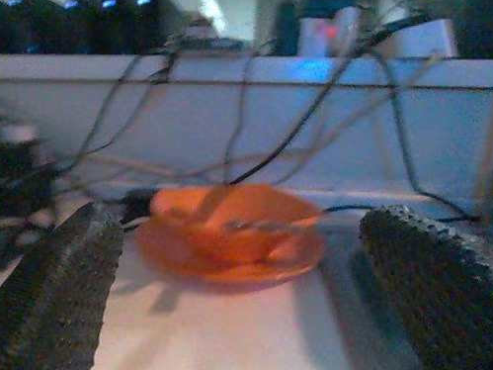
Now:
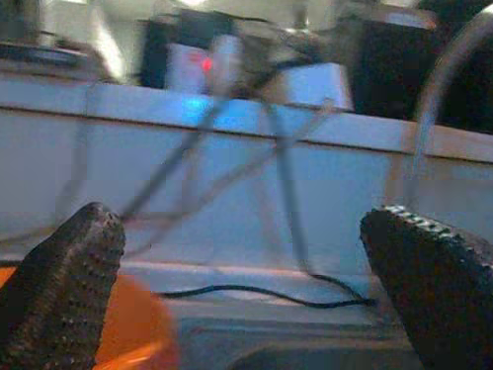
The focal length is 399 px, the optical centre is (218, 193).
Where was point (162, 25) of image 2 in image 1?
[293, 4]
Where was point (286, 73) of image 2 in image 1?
[399, 33]
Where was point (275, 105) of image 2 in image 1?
[389, 60]
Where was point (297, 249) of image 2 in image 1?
[410, 175]
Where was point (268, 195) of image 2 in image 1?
[384, 132]
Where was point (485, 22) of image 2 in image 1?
out of view
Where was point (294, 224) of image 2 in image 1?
[407, 154]
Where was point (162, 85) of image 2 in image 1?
[295, 52]
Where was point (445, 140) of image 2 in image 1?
out of view
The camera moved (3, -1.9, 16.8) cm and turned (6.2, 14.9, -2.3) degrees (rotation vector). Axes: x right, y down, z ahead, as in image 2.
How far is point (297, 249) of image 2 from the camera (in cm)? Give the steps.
In image 1: (410, 175)
Lens distortion: small
With the camera's turn undone = (410, 175) rotated by (-6.2, -14.9, 2.3) degrees = (294, 223)
Parallax in y = 223 - 249 = -26 px
Pixels from centre = 223 - 193 = 30 px
Depth = (focal length * move down - pixels from centre * move ahead) / parallax = (399 * (-1.9) - 30 * 16.8) / (-26) = (-758.1 - 504) / (-26) = -1262.1 / (-26) = 48.5 cm
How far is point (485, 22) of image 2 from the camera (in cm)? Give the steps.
In image 1: out of view, so can't triangulate
Estimated depth ~ 35.3 cm
